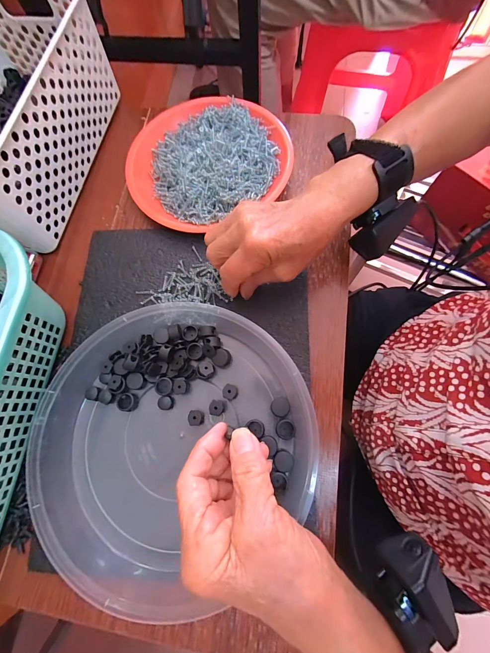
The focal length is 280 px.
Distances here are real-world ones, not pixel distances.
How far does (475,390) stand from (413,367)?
80mm

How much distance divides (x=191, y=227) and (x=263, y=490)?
26.1 cm

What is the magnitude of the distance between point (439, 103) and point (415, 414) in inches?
10.83

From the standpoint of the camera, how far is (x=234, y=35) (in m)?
0.57

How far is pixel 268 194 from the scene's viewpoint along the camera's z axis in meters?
0.32

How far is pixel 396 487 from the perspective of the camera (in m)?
0.30

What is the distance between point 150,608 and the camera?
0.20 m

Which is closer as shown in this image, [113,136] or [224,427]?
[224,427]

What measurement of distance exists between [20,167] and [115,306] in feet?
0.50

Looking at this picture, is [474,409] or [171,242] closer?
[474,409]

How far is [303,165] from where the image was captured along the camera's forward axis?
1.148 feet

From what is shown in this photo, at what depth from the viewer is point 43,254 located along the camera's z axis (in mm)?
336

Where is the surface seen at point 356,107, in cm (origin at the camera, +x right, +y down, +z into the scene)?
(39.3, -77.0, 99.4)

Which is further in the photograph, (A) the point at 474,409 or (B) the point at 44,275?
(B) the point at 44,275

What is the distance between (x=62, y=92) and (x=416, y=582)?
20.23 inches

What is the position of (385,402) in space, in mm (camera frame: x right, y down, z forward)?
(159, 86, 319)

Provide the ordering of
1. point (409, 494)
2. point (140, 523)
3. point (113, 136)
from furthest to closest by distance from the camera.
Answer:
point (113, 136) > point (409, 494) > point (140, 523)

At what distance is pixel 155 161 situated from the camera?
0.35 meters

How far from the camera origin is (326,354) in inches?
11.42

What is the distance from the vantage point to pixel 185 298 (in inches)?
11.81

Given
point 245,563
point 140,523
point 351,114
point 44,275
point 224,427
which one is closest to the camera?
point 245,563

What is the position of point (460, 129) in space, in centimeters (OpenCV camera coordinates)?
(17.5, -16.0, 22.9)

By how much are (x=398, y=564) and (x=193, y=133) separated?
45.5 cm
